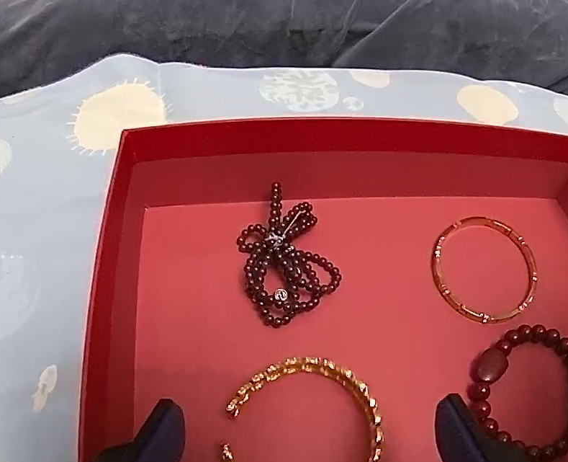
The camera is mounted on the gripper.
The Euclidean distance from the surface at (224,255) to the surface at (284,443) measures 0.085m.
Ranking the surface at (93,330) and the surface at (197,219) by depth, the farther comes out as the surface at (197,219).
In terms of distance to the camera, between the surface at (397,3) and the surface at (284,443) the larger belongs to the surface at (397,3).
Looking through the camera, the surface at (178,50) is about 0.646m away.
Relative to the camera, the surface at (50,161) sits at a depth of 0.233m.
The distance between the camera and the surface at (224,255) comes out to 0.194m.
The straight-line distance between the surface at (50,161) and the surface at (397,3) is 0.626m.
